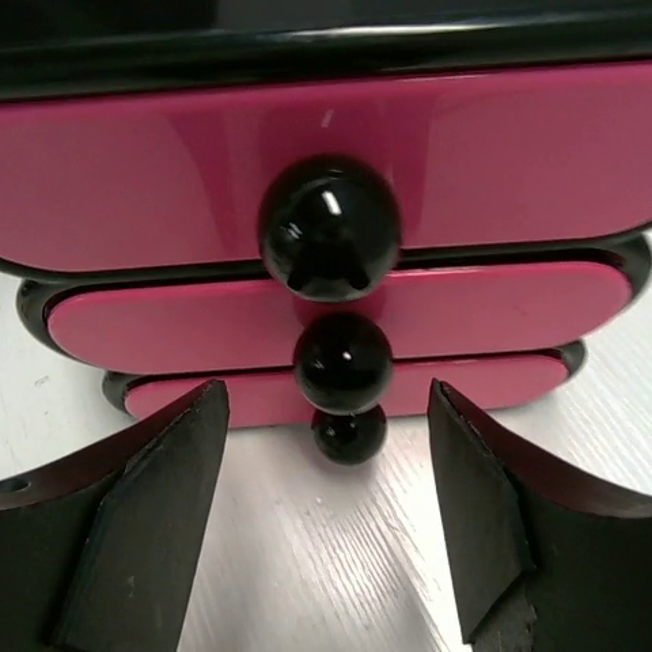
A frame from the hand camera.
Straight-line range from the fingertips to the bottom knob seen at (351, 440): 5.5 centimetres.
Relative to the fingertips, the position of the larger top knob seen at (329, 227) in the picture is higher.
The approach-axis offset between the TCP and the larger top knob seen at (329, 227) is 0.7 centimetres.
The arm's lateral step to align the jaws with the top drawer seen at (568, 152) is 5.4 centimetres to the right.
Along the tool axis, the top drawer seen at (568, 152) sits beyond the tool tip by 2.2 centimetres.
